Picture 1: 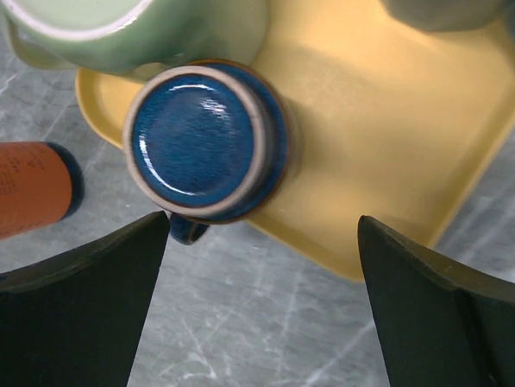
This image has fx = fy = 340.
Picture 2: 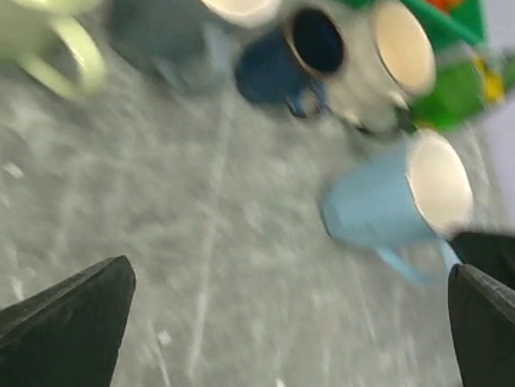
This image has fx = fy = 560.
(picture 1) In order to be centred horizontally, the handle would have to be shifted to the right.
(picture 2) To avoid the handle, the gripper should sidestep right.
